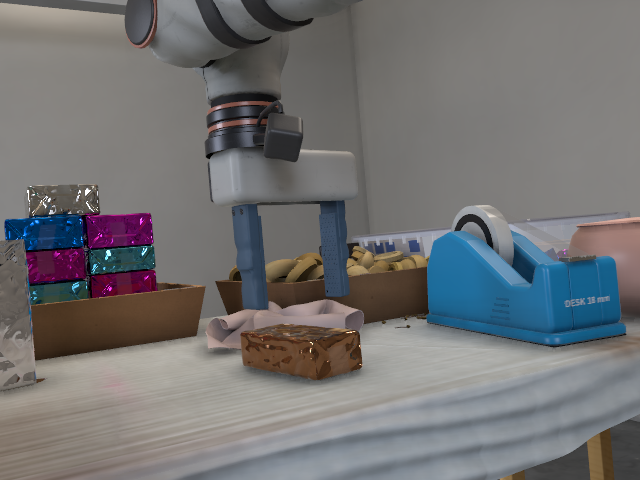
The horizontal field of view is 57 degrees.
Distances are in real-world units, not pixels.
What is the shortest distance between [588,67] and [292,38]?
2.062 m

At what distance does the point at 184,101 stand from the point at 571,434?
347.3 centimetres

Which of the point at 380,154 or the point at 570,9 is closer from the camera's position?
the point at 570,9

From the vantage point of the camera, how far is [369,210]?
415.7cm

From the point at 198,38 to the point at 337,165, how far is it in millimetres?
166

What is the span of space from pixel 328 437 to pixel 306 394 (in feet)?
0.232

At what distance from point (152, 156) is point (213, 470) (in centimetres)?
338.4

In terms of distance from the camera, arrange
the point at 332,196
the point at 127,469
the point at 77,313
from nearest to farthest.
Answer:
the point at 127,469 → the point at 332,196 → the point at 77,313

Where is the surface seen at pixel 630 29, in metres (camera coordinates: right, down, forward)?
(1.238, -0.839, 2.339)

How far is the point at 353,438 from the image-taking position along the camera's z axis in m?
0.348

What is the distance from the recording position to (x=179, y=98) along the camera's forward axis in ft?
11.778

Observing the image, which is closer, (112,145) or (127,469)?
(127,469)

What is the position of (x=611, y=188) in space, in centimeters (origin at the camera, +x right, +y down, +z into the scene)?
(122.4, -21.6, 246.5)

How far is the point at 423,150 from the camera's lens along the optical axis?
11.695 ft

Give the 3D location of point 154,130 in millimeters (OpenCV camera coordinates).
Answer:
(-991, -655, 3512)

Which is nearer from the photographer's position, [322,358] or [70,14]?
[322,358]

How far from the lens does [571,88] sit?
8.538 feet

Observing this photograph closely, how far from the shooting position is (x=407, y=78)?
3653 millimetres

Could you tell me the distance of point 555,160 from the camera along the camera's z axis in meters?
2.707

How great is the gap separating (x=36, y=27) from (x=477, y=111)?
2459 millimetres

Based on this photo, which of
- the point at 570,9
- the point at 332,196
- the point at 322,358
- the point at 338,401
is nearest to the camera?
the point at 338,401

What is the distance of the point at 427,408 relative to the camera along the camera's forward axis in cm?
37.7

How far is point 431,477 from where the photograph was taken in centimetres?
37.0
